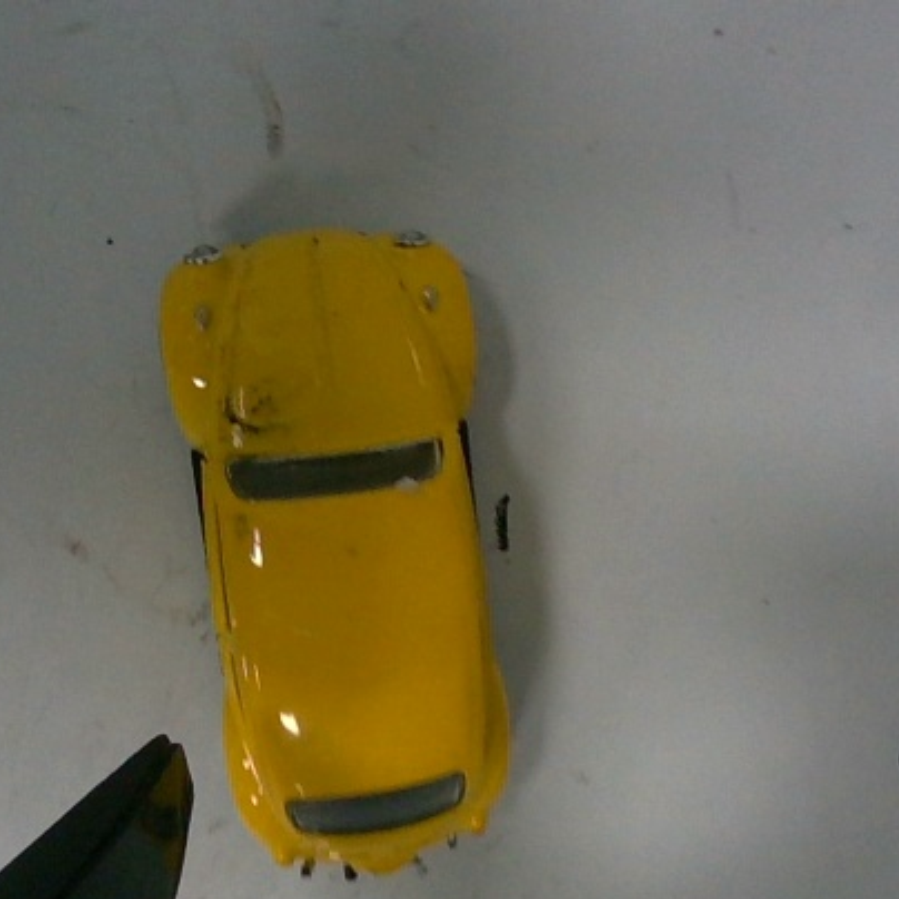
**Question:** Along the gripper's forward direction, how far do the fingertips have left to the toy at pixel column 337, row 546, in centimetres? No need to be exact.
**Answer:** 3cm from the fingertips.

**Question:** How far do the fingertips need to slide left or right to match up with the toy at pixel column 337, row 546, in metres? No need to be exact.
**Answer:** That's 0.02m left.

